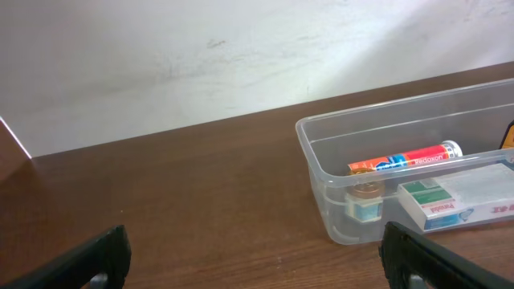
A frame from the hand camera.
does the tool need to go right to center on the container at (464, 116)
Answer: Yes.
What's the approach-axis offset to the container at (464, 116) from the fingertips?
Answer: 25.1cm.
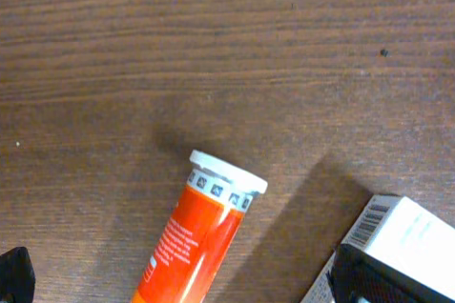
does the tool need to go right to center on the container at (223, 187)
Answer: Yes.
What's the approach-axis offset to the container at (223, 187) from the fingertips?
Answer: 3.3cm.
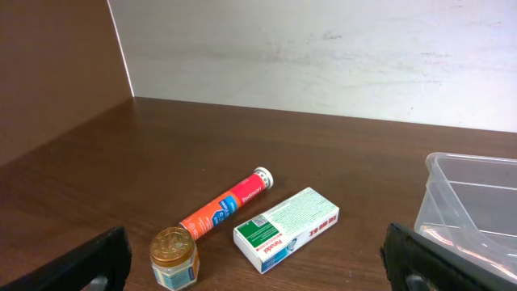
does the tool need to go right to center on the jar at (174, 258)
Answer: No.
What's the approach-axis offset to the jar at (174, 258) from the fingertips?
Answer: 9.2cm.
